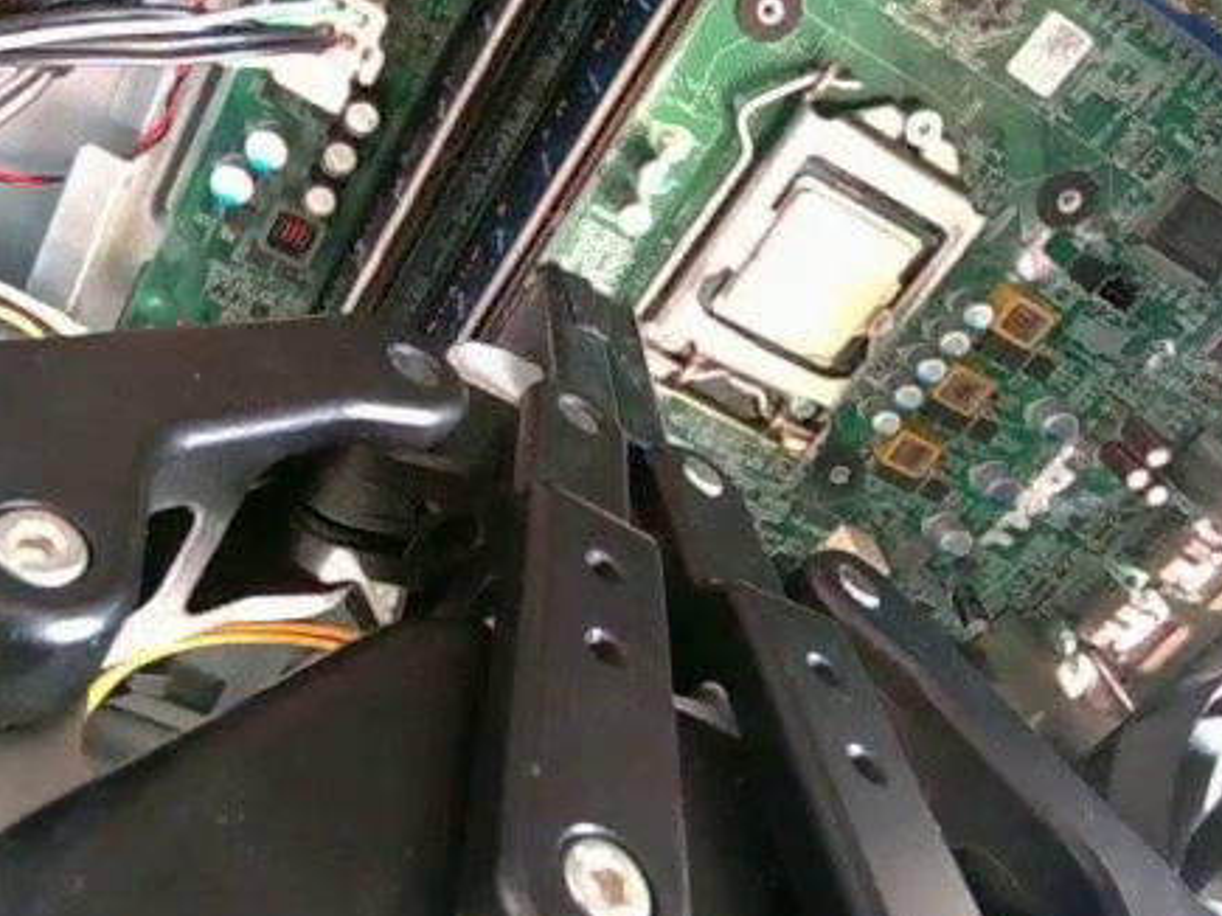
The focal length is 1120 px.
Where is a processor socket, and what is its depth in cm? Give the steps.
Pixel: (807, 265)
Endpoints: (692, 398), (903, 150)
Size in the image = √((903 - 692)² + (398 - 150)²) = 326 px
Physical size ≈ 6.6 cm
Distance = focal length × physical size / size in the image = 1120 × 6.6 / 326 = 22.7 cm
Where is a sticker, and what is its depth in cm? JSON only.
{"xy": [1057, 46], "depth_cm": 20.8}
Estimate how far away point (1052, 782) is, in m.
0.099
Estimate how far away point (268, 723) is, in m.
0.072
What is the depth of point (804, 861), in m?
0.076
